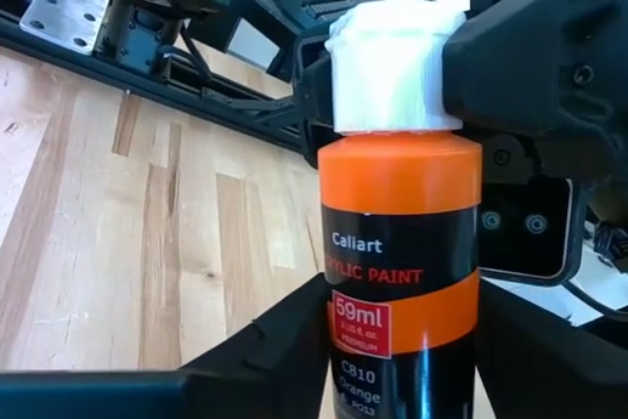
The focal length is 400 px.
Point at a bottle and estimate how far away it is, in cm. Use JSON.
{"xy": [400, 170], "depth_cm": 7.4}
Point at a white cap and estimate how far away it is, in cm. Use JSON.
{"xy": [391, 34], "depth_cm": 7.4}
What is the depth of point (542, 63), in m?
0.08
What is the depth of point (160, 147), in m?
0.36
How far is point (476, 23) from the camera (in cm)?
7.7
